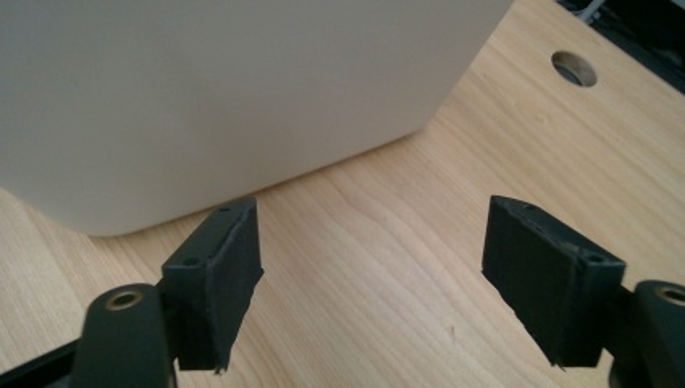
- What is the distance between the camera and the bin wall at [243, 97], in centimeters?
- Roughly 12.8 cm from the viewpoint.
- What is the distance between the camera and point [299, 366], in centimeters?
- Roughly 17.6 cm from the viewpoint.
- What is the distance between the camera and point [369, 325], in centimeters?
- Roughly 19.2 cm from the viewpoint.
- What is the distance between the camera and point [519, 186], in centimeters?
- Roughly 25.9 cm from the viewpoint.
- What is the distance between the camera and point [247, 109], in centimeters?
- Roughly 13.5 cm from the viewpoint.
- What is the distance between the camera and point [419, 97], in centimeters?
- Roughly 20.3 cm from the viewpoint.
